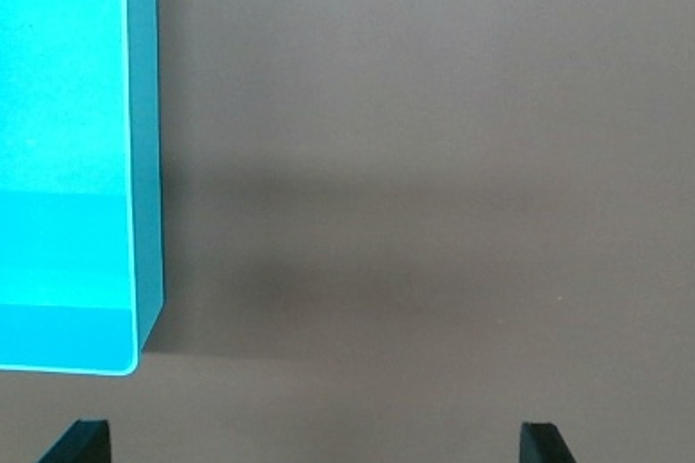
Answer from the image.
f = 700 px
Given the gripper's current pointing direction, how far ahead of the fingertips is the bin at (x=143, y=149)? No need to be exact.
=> Approx. 38 cm.
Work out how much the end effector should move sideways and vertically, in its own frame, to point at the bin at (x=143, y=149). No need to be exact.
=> Move 16 cm to the left and 5 cm up.
